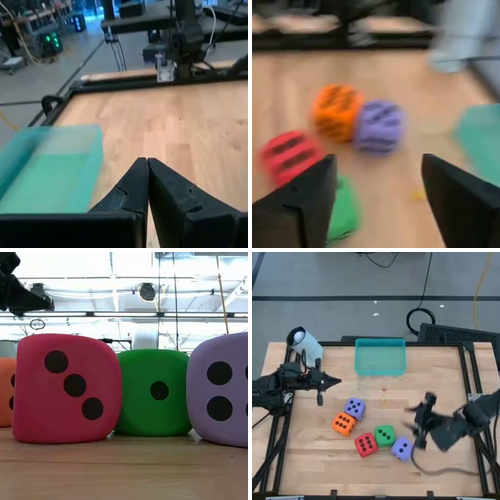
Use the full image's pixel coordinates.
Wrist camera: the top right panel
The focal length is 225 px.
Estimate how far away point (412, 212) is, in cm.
38.0
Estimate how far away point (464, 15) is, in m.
0.55
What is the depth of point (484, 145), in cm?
49.8
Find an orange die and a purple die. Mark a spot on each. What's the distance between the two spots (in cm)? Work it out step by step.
Orange die: pixel (336, 109), depth ≈ 39.7 cm
Purple die: pixel (378, 127), depth ≈ 38.5 cm
Gap in the image plane ≈ 7.9 cm
Depth gap = 39.7 - 38.5 = 1.2 cm
Distance = sqrt(gap in the image plane^2 + depth gap^2) = sqrt(7.9^2 + 1.2^2) = 8.0 cm
